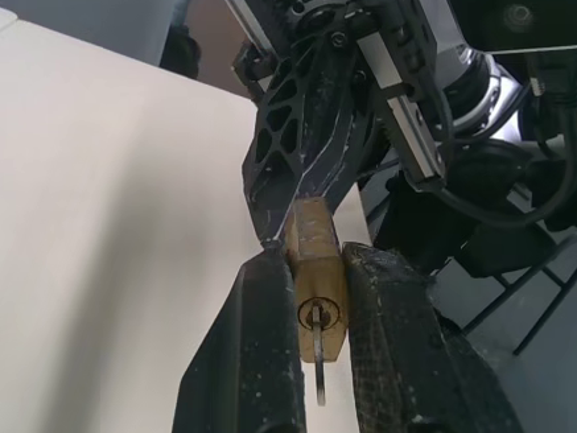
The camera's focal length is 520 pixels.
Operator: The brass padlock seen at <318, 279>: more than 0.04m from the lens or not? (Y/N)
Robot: Y
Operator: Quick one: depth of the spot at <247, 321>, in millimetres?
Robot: 72mm
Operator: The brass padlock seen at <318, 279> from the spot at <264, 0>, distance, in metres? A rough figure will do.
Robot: 0.10m
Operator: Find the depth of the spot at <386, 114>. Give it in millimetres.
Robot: 162mm
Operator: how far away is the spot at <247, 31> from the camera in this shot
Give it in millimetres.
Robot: 157mm
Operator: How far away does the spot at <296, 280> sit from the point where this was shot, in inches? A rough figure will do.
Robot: 4in
